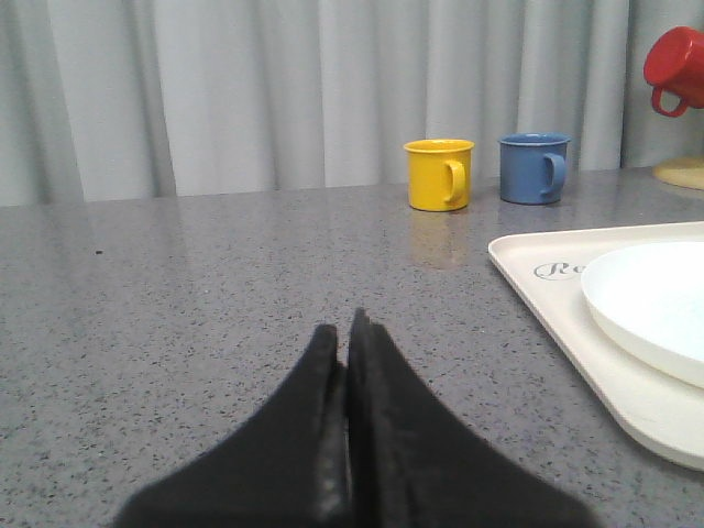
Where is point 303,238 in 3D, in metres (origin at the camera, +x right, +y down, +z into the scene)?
(-0.049, -0.001, 0.530)

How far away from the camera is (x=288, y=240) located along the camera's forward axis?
52.5 cm

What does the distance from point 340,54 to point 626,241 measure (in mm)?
402

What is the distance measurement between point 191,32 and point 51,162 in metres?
0.256

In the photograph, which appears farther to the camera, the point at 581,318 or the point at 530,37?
the point at 530,37

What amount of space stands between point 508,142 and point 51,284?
46.1 centimetres

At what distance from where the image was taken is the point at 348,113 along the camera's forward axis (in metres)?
0.699

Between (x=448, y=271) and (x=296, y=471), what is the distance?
371 mm

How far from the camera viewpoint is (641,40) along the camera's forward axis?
701 millimetres

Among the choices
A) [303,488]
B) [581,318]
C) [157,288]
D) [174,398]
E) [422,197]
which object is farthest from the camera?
[422,197]

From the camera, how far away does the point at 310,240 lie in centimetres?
52.1

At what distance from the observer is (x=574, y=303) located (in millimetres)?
358

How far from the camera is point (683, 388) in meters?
0.265

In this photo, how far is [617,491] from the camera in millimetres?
211

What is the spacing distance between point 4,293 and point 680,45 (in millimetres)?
697

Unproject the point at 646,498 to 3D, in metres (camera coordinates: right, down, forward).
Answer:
(0.111, 0.098, 0.206)

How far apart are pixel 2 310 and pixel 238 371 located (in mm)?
224

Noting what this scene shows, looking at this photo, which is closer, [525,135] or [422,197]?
[422,197]

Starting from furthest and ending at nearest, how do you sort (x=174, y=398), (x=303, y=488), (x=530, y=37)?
(x=530, y=37) > (x=174, y=398) > (x=303, y=488)

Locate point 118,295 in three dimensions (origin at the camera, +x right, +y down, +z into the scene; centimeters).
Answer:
(-18.2, 4.3, 42.1)

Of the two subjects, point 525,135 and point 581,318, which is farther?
point 525,135

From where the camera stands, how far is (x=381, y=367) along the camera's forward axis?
0.313 ft

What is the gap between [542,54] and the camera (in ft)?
2.227
